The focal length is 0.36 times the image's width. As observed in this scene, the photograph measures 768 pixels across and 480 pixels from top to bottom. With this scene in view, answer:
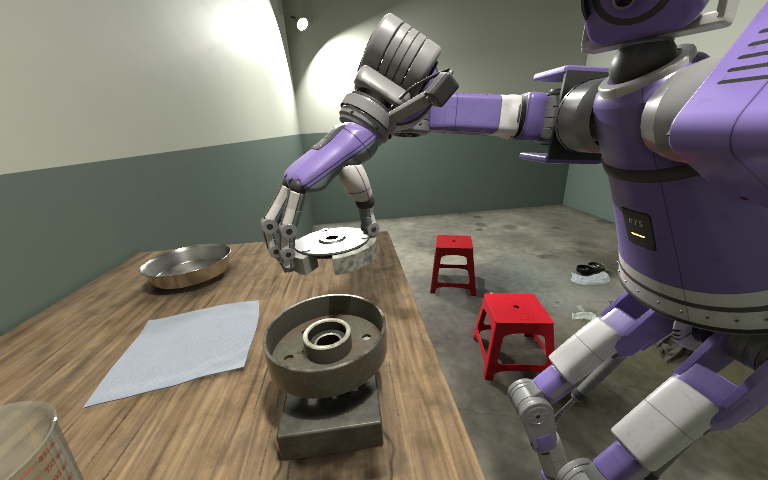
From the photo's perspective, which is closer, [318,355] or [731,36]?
[318,355]

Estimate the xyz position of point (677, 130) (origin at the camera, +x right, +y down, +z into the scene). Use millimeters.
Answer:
(290, -108, 295)

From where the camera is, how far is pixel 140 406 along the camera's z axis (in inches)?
12.27

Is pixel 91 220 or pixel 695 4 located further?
pixel 91 220

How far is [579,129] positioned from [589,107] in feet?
0.113

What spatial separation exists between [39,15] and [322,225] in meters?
3.250

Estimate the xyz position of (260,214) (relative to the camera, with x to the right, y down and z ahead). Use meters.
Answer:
(-0.710, -0.147, 1.717)

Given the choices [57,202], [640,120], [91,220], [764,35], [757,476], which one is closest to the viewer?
[764,35]

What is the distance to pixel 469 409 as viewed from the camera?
4.151 feet

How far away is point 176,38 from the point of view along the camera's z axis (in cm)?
99.6

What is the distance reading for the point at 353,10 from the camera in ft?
10.098

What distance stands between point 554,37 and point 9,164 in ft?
14.510

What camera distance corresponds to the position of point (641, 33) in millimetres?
379

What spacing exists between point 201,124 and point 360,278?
38.95 inches

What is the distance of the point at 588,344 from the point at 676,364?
1237 millimetres

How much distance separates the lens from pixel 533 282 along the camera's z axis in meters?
2.211

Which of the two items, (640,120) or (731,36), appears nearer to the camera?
(640,120)

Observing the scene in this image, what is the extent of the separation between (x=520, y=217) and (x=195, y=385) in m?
3.862

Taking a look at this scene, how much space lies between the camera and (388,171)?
369.5 centimetres

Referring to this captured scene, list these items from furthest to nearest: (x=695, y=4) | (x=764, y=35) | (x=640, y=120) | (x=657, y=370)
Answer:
(x=657, y=370) > (x=640, y=120) > (x=695, y=4) > (x=764, y=35)

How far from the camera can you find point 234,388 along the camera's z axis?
0.327 metres

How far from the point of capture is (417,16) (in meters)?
3.160

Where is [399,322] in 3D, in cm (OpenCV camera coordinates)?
(2.2, 11.6, 42.1)
